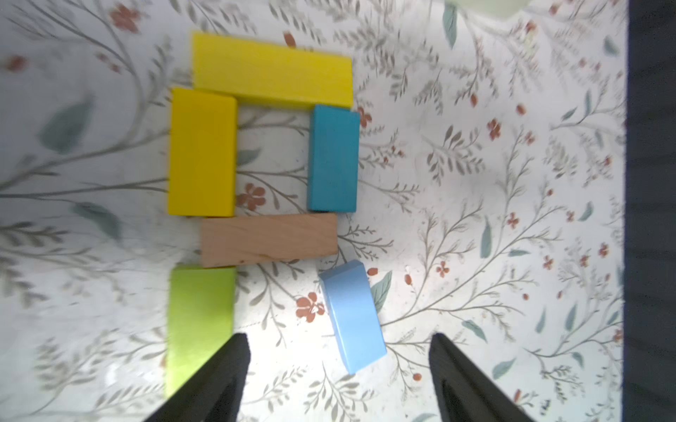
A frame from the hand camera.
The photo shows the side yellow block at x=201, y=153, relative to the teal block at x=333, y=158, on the left.
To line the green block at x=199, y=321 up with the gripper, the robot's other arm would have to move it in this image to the right.
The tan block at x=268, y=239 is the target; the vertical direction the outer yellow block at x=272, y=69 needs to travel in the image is down.
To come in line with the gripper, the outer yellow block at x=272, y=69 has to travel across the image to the right.
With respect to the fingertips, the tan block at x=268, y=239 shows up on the left side of the frame.
